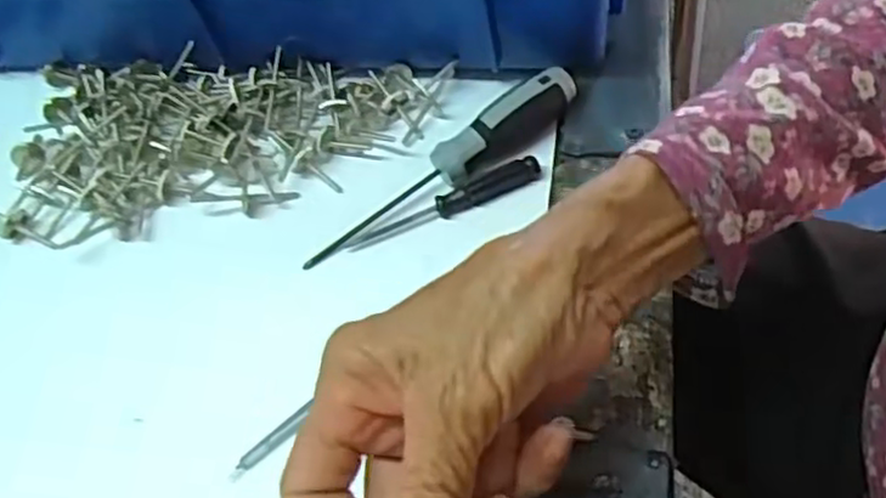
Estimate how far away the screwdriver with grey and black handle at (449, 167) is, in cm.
36.3
